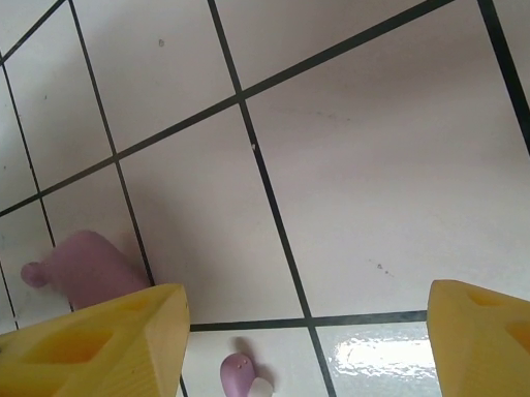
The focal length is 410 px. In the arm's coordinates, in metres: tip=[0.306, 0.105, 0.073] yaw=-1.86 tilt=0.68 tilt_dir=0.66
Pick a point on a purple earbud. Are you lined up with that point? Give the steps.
Purple earbud: at (239, 374)
Spot straight below the gripper: (401, 234)
Error right in the image ≈ -0.073 m
Error up in the image ≈ -0.073 m
Image right, in the arm's axes = (cos(yaw), sin(yaw)) = (cos(-1.86), sin(-1.86)) = (-0.285, -0.958)
Image up, in the arm's axes = (-sin(yaw), cos(yaw)) = (0.958, -0.285)
Move = error right × image right + error up × image up = -0.073 × (-0.285, -0.958) + (-0.073) × (0.958, -0.285) = (-0.049, 0.091) m
New position = tip + move = (0.306, 0.105) + (-0.049, 0.091) = (0.257, 0.196) m
Distance to move = √((-0.049)² + 0.091²) = 0.103 m
Lined up (within 0.02 m)? 0.103 ≥ 0.02, so no
